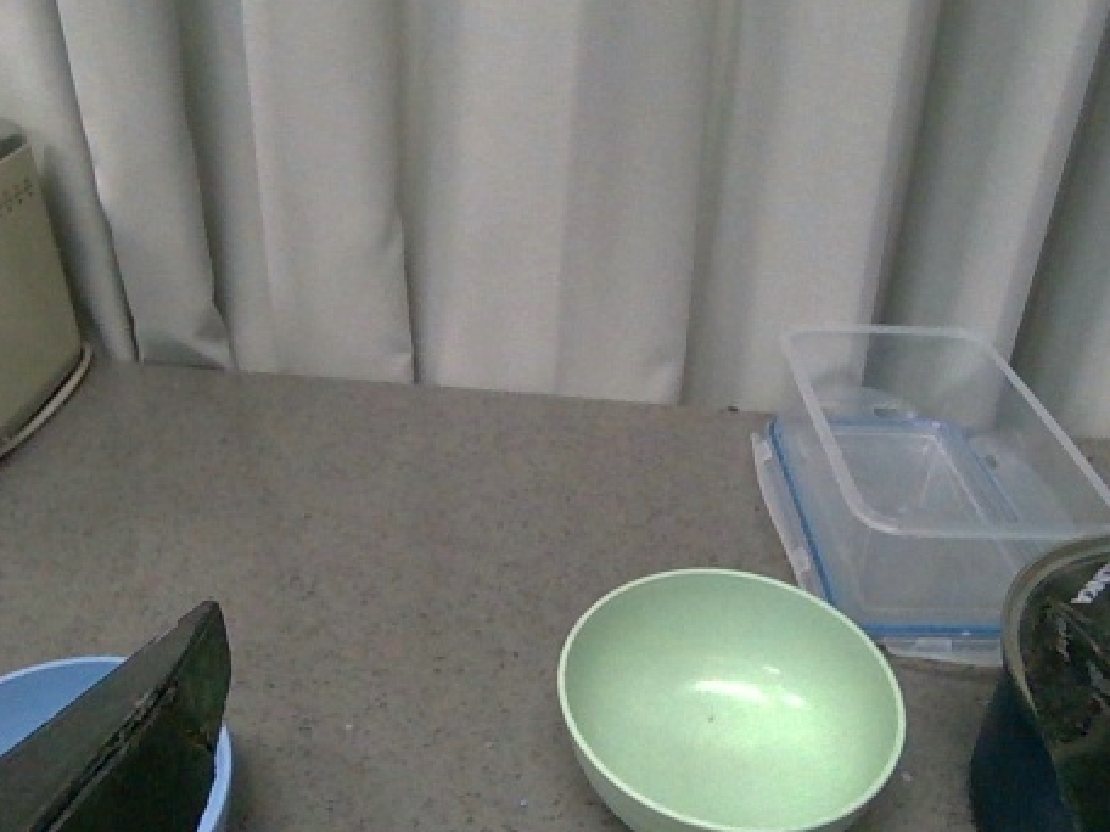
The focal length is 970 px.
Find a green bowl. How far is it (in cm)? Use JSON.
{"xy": [736, 718], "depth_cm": 42.9}
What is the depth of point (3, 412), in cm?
61.1
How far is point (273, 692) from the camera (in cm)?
45.3
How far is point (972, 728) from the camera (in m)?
0.437
